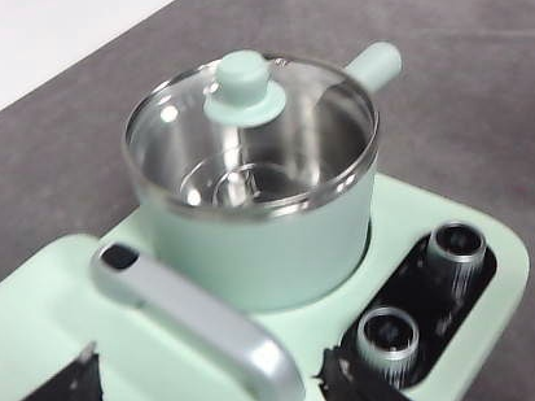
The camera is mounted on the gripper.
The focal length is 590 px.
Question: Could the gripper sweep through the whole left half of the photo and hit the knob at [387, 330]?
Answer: no

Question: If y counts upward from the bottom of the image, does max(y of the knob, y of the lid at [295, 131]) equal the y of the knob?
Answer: no

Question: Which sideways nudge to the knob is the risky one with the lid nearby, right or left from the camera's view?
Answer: left

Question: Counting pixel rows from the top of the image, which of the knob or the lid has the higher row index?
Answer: the knob

